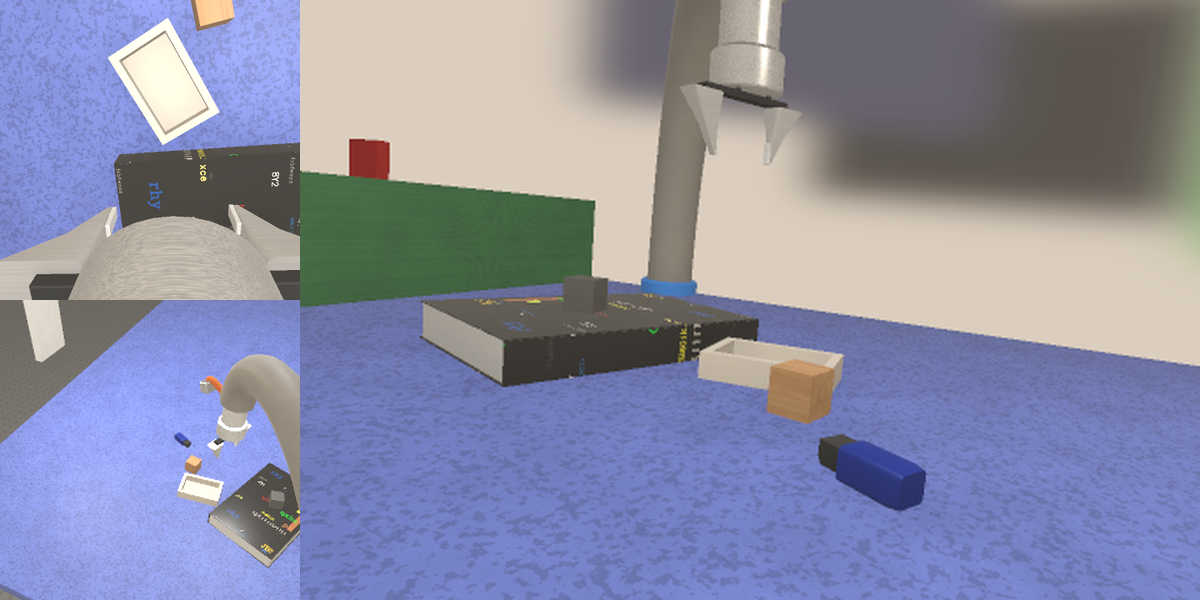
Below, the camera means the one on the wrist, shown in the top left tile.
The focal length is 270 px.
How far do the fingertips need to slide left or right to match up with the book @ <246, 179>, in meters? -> Right by 0.08 meters.
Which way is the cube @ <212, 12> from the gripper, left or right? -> Right.
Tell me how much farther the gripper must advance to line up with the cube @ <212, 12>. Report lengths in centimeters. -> Approximately 15 centimeters.
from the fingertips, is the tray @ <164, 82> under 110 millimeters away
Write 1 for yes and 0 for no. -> 0
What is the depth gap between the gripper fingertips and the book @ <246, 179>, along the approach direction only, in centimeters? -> Approximately 14 centimeters.
